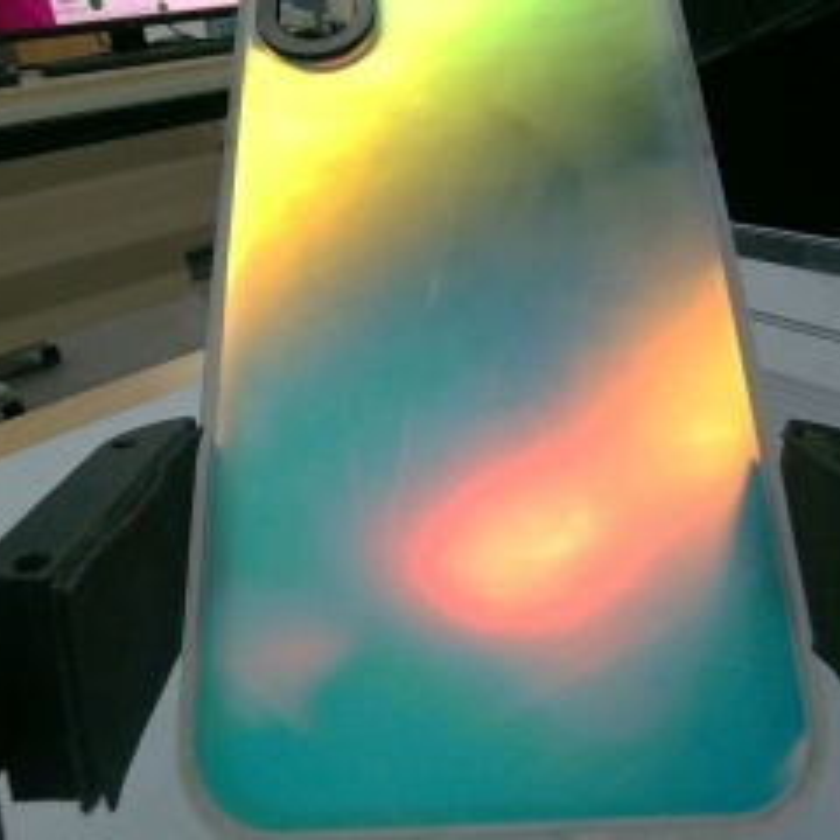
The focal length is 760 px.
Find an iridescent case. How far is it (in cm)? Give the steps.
Position in the image: (495, 642)
Opposite edges: (204, 416), (750, 416)
Span in pixels = 750 - 204 = 546 px
Actual span ≈ 6.8 cm
Distance from the camera = focal length × actual span / span in pixels = 760 × 6.8 / 546 = 9.5 cm
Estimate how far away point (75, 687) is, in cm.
6.7
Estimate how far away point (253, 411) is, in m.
0.10
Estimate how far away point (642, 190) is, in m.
0.10
